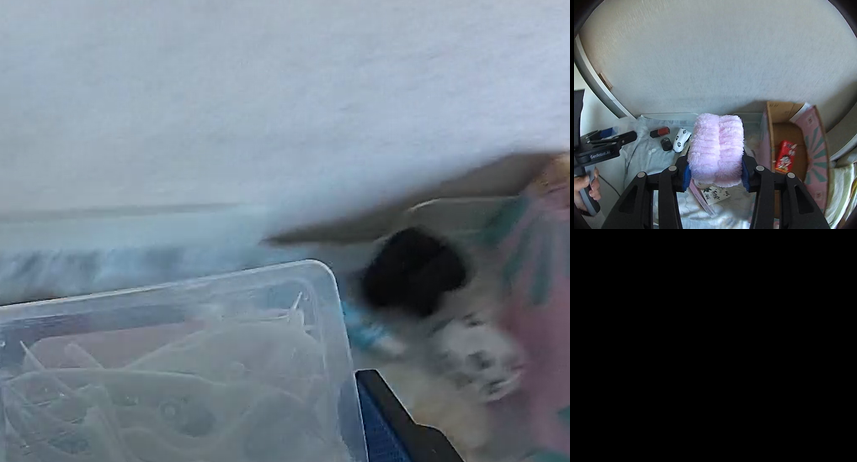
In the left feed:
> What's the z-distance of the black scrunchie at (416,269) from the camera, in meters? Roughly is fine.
0.36 m
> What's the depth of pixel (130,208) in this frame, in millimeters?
323 mm
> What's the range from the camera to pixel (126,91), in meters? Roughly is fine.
0.24 m
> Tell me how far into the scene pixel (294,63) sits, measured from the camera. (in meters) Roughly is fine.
0.25 m
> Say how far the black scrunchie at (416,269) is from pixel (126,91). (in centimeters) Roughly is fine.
23 cm
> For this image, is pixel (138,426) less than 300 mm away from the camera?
yes
